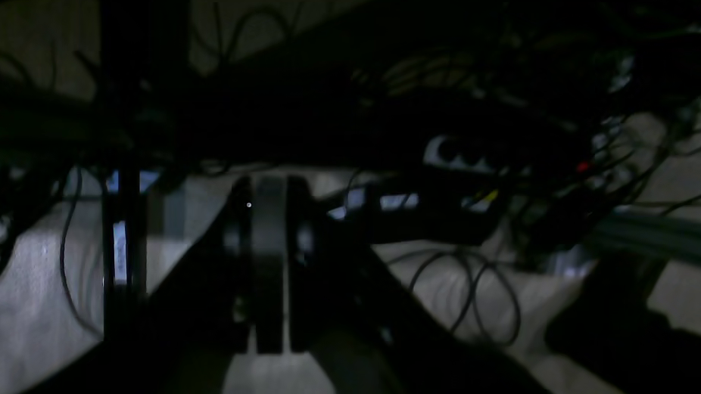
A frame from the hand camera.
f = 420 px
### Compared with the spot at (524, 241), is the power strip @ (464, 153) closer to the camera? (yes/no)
Yes.

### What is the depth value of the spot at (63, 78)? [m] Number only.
0.627

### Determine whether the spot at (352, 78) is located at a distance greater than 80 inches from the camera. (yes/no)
No.

